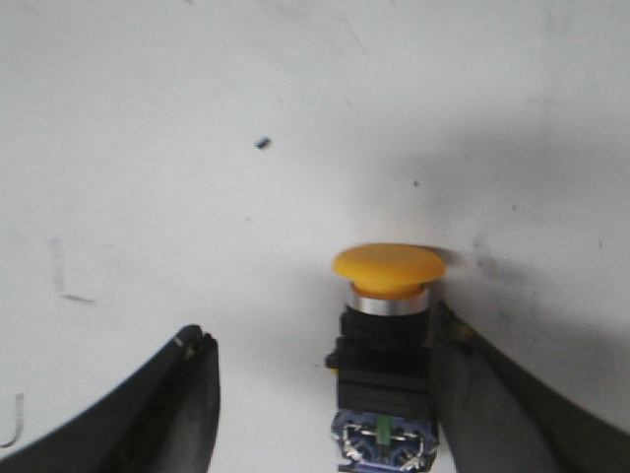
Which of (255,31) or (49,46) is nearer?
(255,31)

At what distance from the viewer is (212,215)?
0.200 meters

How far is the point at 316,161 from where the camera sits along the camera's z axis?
0.185 m

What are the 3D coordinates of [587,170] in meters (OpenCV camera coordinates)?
(0.091, -0.018, 0.161)

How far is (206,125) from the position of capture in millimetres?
196

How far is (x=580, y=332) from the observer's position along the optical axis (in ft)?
0.550

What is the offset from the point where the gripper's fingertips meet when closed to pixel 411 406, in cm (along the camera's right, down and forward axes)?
(3.0, 2.7, 4.3)

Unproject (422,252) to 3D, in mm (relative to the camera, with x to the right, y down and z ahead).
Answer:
(40, 10, 173)

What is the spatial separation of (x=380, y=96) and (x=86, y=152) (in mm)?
129

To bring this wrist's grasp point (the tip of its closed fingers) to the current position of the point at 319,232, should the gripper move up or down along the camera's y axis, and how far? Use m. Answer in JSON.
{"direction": "up", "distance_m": 0.029}

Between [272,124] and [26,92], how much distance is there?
0.382 ft

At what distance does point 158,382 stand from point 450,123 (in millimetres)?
130

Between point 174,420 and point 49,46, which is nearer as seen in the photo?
point 174,420

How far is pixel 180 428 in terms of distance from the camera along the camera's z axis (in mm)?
92

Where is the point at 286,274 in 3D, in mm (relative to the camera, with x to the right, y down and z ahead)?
(-10, 20, 194)

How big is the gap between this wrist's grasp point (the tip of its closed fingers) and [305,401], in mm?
91

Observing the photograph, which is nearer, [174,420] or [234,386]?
[174,420]

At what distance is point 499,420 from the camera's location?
0.078m

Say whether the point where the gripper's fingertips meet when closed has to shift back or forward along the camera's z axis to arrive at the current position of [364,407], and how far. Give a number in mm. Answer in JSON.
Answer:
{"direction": "forward", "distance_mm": 47}

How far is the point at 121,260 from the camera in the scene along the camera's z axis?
214 millimetres

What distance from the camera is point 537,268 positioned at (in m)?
0.169

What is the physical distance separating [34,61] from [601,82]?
22.3 centimetres

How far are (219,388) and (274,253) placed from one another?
79mm

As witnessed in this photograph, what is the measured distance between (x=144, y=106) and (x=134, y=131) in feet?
0.037

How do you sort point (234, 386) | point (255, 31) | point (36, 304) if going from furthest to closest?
point (36, 304) > point (234, 386) > point (255, 31)

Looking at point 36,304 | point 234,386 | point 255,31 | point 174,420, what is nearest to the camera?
point 174,420

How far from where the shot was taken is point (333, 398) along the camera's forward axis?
195 millimetres
